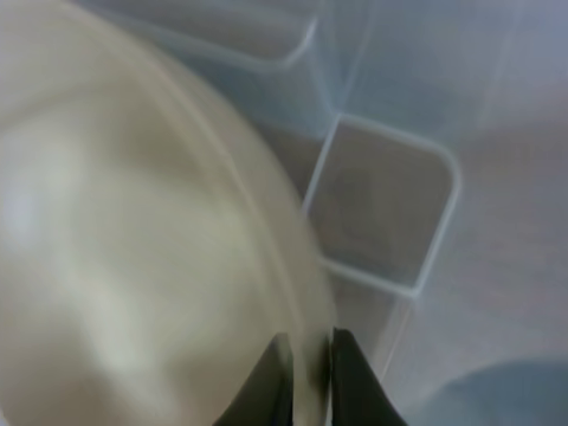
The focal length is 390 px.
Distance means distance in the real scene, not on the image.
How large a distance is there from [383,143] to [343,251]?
0.059 meters

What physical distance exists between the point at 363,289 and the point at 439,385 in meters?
0.066

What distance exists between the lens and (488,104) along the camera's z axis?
0.611 feet

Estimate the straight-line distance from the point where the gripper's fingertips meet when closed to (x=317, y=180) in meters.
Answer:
0.117

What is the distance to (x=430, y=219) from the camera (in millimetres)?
194

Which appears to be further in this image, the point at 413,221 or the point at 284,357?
the point at 413,221

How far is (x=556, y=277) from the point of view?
0.187m

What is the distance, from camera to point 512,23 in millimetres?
182

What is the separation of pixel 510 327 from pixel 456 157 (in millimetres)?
92

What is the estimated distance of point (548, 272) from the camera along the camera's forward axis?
188 mm

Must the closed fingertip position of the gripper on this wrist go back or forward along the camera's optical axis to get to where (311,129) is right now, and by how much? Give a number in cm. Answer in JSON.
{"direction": "forward", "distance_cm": 10.3}

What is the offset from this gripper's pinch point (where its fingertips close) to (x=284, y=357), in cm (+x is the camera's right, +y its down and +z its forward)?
(-0.4, -0.5, -1.7)

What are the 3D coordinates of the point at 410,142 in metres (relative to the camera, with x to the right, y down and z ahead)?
(0.064, -0.036, 0.193)

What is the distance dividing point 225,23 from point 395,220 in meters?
0.136

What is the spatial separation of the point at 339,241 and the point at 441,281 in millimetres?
57

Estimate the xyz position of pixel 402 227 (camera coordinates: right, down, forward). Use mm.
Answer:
(62, 8, 196)

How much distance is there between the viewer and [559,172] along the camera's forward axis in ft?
0.602

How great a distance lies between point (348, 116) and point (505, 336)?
0.140m

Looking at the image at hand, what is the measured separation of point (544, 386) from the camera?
0.192 metres

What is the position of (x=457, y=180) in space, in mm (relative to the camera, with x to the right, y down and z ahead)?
(88, -17, 191)

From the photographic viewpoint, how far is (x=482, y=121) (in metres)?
0.187

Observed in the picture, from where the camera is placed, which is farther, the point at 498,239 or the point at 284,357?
the point at 498,239

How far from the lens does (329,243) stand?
0.202 m

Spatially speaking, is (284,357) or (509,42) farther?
(509,42)

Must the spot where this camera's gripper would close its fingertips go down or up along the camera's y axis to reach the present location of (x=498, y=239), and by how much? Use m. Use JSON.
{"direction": "up", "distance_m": 0.021}
